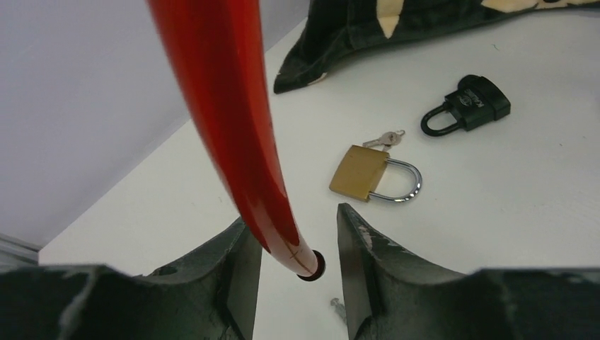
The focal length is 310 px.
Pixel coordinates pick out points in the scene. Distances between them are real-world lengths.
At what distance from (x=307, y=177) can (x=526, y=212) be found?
0.241 m

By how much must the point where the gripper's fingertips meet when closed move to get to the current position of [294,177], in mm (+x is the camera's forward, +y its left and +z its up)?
(270, 12, 10)

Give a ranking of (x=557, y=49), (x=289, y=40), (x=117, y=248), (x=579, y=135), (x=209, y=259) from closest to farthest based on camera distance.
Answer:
(x=209, y=259) → (x=579, y=135) → (x=557, y=49) → (x=117, y=248) → (x=289, y=40)

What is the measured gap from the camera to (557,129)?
12.26 inches

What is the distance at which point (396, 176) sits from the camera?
1.165 ft

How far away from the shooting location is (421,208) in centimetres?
32.3

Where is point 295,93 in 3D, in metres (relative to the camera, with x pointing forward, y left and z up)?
(0.523, 0.016, 0.133)

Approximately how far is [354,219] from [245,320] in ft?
0.173

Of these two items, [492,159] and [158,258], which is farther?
[158,258]

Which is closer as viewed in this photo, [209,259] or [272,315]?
[209,259]

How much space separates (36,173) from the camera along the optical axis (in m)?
0.528

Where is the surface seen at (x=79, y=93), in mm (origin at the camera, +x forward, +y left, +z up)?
(512, 381, 130)

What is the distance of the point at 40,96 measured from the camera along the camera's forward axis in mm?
483

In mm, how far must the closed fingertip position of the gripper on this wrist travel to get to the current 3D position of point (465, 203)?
229

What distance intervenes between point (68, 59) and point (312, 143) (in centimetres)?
41.3

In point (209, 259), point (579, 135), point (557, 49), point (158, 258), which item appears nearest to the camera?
point (209, 259)

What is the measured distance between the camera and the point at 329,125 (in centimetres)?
44.7

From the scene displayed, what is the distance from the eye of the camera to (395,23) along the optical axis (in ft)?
1.413

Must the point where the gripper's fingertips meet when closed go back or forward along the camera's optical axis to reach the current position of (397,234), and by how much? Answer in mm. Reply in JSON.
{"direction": "forward", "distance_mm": 169}

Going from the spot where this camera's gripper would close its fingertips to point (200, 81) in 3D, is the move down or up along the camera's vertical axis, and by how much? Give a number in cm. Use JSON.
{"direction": "up", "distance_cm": 3.1}

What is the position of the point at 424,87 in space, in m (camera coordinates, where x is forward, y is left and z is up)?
(0.414, -0.163, 0.113)

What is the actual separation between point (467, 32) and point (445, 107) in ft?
0.516

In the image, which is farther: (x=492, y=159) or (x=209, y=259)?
(x=492, y=159)

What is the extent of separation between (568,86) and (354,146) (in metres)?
0.242

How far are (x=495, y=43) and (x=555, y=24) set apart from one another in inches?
2.64

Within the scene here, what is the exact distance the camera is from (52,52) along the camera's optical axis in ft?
1.532

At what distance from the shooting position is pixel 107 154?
0.583m
